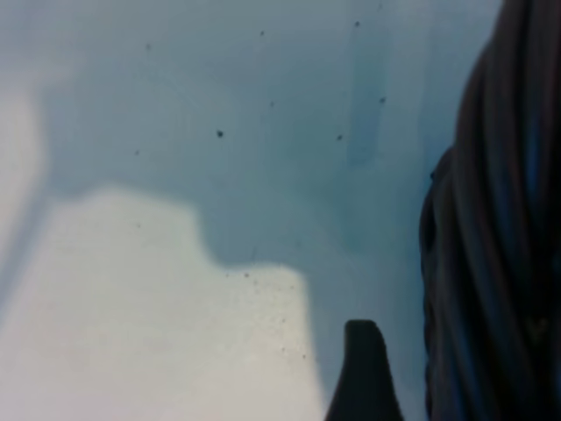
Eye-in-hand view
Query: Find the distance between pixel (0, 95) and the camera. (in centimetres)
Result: Its depth is about 16.6 centimetres.
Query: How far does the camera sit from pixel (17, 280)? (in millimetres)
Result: It's roughly 172 millimetres from the lens.
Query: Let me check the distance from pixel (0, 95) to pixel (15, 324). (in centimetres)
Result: They're about 8.6 centimetres apart.
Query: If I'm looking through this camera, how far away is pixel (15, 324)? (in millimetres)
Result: 174 millimetres, roughly.
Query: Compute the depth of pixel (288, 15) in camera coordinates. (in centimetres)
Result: Close to 16.1 centimetres.
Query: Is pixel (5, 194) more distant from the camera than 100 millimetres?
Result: Yes.
